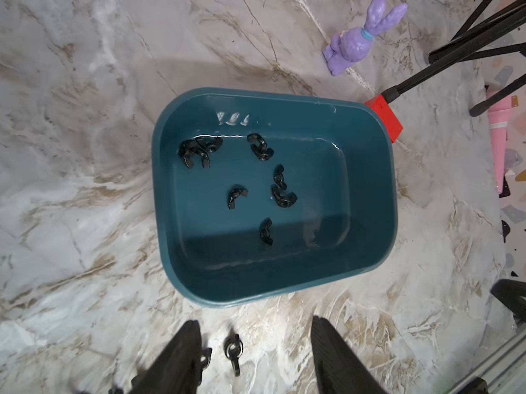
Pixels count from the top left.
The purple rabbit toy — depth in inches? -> Depth: 10.0 in.
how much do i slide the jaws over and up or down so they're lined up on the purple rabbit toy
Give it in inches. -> 4.1 in to the right and 4.8 in up, roughly.
